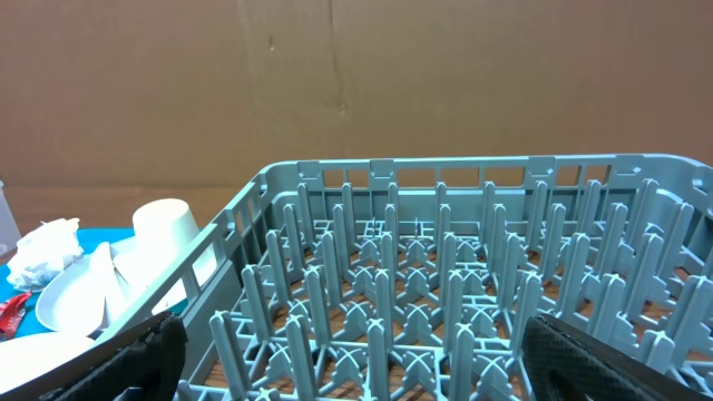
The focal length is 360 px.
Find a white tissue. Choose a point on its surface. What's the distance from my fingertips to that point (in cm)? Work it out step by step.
Where the fingertips would meet: pixel (352, 331), depth ≈ 9.5 cm
White tissue: pixel (48, 248), depth ≈ 41.1 cm
Forward = object depth - fingertip depth = 41.1 - 9.5 = 31.6 cm
Right of the fingertips ≈ -34.9 cm
Down from the fingertips ≈ 2.3 cm
Total distance = √(forward² + right² + down²) = √(31.6² + (-34.9)² + 2.3²) = 47.1 cm
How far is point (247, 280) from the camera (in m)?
0.290
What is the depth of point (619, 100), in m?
0.526
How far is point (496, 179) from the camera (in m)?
0.600
